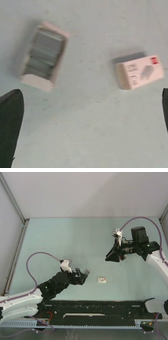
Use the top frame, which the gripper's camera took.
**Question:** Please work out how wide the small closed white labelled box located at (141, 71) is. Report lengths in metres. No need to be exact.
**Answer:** about 0.03 m

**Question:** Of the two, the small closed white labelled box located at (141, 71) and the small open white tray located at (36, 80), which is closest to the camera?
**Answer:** the small open white tray

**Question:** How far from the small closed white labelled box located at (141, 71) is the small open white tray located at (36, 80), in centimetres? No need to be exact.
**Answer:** about 12 cm

